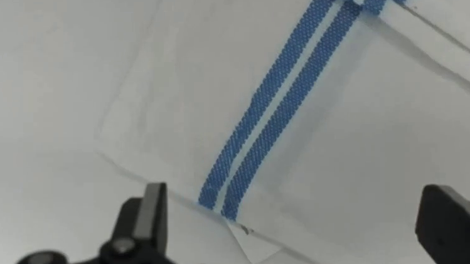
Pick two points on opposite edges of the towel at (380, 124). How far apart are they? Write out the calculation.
True size ≈ 13.4 cm
Endpoints: (312, 262), (419, 47)
Size in the image = sqrt((419 - 312)^2 + (262 - 47)^2) = 240 px
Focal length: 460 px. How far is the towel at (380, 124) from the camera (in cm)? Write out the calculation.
Depth = focal length * true size / size in the image = 460 * 13.4 / 240 = 25.7 cm
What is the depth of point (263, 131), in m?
0.249
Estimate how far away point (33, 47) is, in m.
0.232
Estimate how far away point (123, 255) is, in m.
0.111
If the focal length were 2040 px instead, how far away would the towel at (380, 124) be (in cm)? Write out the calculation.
Depth = focal length * true size / size in the image = 2040 * 13.4 / 240 = 113.9 cm
